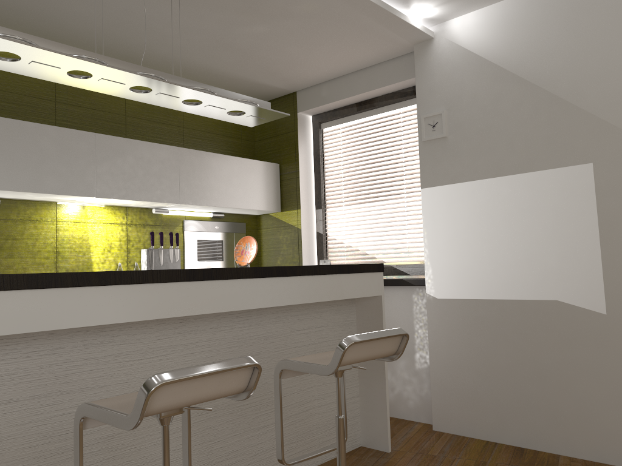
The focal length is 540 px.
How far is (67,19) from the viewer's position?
3245mm

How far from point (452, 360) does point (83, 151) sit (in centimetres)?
277

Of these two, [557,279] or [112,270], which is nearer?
[557,279]

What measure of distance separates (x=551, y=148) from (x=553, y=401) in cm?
148

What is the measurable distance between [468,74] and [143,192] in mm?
2345

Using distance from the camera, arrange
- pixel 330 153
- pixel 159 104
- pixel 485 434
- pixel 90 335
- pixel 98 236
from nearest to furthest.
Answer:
pixel 90 335, pixel 159 104, pixel 485 434, pixel 98 236, pixel 330 153

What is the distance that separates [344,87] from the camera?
4365mm

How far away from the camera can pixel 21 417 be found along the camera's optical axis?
1.93m

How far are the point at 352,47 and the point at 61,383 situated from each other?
2.87 m

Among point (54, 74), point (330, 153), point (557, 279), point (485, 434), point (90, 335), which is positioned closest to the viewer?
point (90, 335)

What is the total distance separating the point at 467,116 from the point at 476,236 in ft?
2.60

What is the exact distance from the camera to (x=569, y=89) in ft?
10.2

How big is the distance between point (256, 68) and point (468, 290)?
2.28 m

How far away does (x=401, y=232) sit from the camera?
4203mm

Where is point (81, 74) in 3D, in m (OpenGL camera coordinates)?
(-1.64, 1.14, -3.86)

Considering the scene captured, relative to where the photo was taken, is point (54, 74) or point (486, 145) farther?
point (486, 145)

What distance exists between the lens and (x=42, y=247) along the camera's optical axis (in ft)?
11.7

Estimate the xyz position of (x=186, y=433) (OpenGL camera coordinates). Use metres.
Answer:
(-0.44, -0.71, -1.91)

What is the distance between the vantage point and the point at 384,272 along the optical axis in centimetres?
425

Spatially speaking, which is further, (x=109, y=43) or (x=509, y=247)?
(x=109, y=43)

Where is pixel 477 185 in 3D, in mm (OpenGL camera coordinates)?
(1071, 306, -3460)

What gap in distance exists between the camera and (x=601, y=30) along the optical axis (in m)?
3.00

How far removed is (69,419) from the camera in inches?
80.8
